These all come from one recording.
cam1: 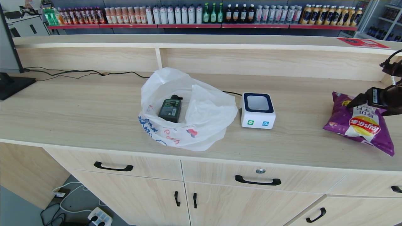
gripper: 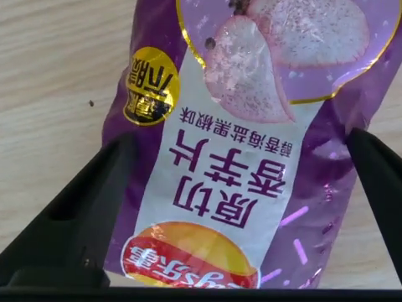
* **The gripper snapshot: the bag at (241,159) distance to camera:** 12.3 centimeters.
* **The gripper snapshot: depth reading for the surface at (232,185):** 12.6 centimeters.
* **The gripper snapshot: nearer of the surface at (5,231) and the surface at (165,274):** The surface at (165,274).
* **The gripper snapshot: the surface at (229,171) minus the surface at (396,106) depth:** -3.7 centimeters.
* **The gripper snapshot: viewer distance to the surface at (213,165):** 12.4 centimeters.
